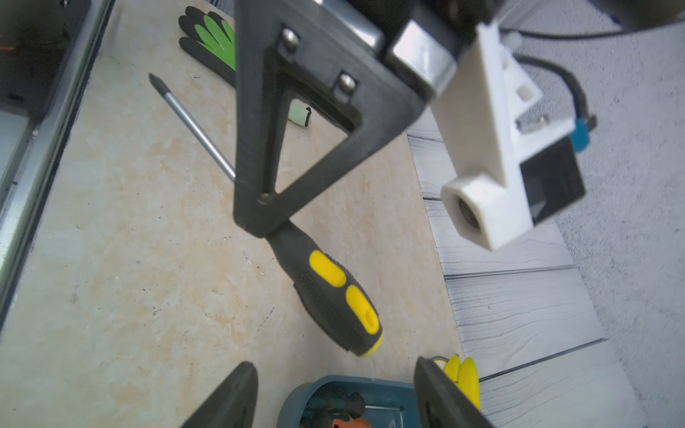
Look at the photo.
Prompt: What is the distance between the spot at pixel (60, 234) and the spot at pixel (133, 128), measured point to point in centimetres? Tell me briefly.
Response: Close to 13.7 cm.

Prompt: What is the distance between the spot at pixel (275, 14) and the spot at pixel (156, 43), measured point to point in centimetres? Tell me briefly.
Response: Close to 41.5 cm.

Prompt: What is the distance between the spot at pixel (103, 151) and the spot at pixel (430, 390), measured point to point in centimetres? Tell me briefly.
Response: Close to 36.9 cm.

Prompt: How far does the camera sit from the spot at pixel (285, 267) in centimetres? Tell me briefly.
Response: Close to 10.7 cm.

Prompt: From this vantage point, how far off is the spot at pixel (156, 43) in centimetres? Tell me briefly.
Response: 34.8 cm.

